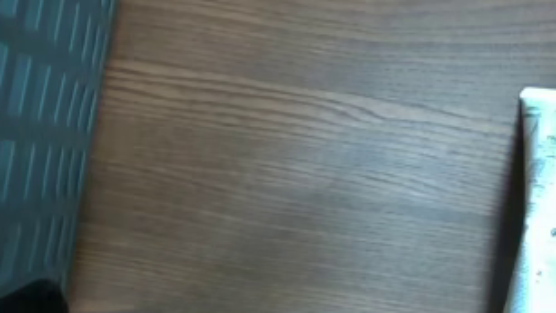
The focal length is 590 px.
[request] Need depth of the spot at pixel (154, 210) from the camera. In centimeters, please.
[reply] 41.8 centimeters
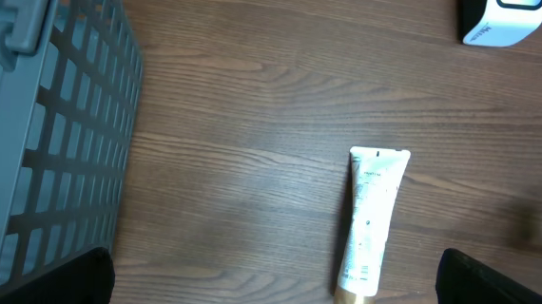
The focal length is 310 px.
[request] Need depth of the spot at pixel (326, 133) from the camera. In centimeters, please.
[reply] 43.3 centimeters
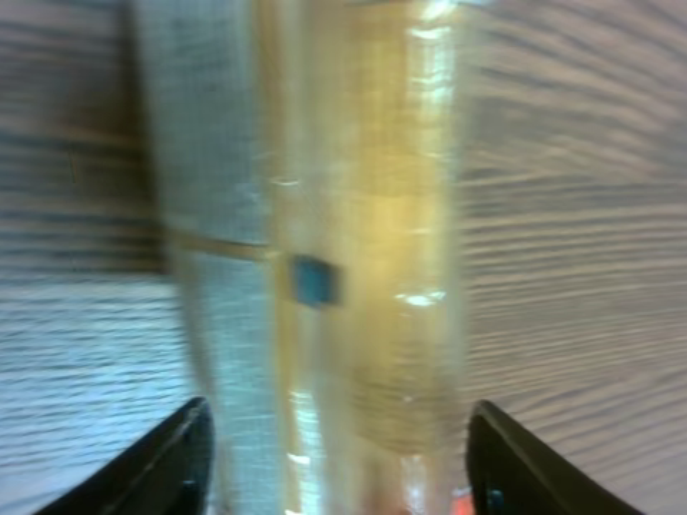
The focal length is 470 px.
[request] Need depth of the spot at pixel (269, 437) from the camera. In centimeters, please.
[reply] 14.3 centimeters
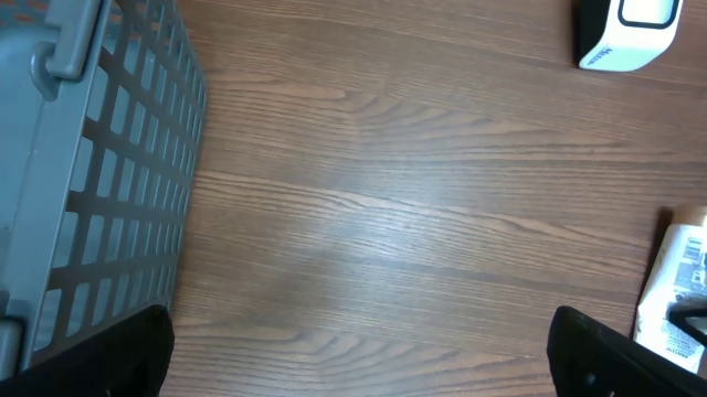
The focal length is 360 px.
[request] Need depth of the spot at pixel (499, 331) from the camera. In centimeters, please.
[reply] 41.9 centimeters
